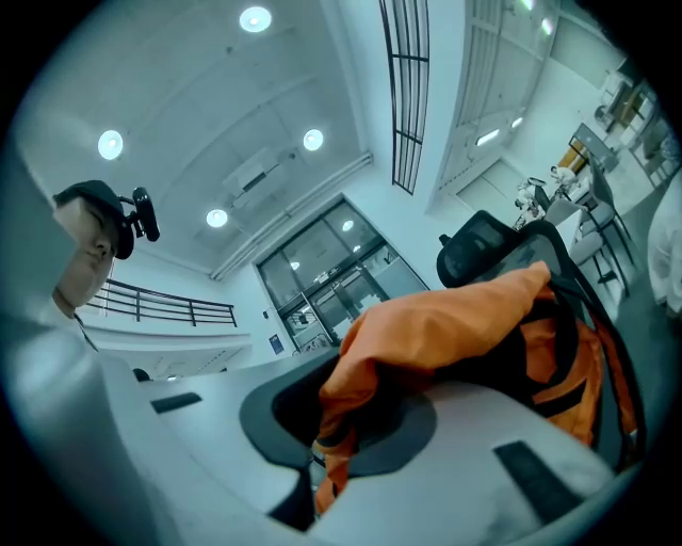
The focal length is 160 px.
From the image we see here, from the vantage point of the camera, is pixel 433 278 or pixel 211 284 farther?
pixel 211 284

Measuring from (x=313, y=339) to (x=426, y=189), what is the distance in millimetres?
4243

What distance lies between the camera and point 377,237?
4206mm

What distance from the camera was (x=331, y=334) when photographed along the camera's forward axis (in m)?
3.85

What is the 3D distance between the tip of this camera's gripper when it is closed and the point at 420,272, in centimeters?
384.4

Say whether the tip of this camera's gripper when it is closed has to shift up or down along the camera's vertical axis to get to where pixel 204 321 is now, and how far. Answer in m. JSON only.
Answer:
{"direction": "down", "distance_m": 1.234}

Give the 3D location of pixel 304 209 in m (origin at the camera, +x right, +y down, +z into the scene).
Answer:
(-1.103, -1.823, 4.621)

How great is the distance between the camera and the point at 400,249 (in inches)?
147.83

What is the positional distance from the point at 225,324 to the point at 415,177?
6.20 metres

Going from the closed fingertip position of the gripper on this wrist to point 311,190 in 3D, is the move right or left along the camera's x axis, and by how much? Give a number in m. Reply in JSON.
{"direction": "left", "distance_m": 0.822}

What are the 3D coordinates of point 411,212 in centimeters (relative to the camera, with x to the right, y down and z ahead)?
(185.2, -149.9, 388.5)

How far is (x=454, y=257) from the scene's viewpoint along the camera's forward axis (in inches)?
21.89

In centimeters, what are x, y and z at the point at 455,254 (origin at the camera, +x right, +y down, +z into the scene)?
(44.6, -6.2, 55.0)

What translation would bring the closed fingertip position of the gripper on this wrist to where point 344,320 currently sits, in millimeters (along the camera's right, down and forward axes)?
(101, 1187, 3761)

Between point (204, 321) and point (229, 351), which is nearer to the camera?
point (204, 321)

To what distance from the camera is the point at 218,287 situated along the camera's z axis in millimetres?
4478

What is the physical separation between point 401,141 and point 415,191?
1.20 metres

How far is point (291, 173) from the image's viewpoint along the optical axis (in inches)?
178.56

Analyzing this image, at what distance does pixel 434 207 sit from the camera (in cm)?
376.1

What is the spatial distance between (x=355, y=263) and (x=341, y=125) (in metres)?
4.09

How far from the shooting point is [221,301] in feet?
13.71

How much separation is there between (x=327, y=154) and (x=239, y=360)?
7026mm

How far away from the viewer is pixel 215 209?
3240 mm

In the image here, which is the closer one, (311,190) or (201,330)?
(201,330)

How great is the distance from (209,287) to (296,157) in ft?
15.62
